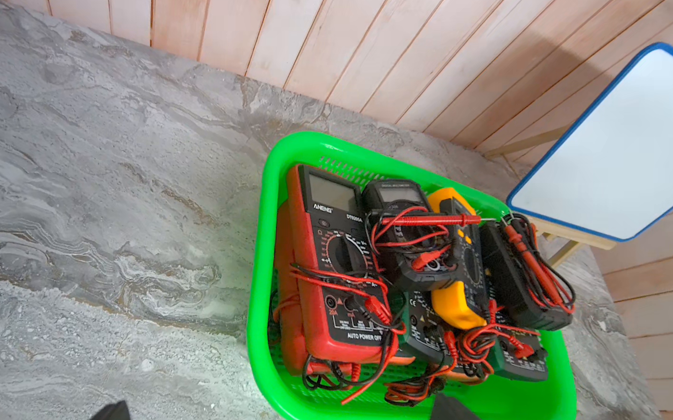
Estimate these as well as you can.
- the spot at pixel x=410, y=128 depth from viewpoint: 638 mm
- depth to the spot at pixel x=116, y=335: 253 mm
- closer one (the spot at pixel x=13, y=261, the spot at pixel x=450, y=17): The spot at pixel x=13, y=261
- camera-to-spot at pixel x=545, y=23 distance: 515 mm
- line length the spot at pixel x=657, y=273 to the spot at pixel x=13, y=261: 996 mm
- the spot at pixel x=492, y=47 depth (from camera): 531 mm
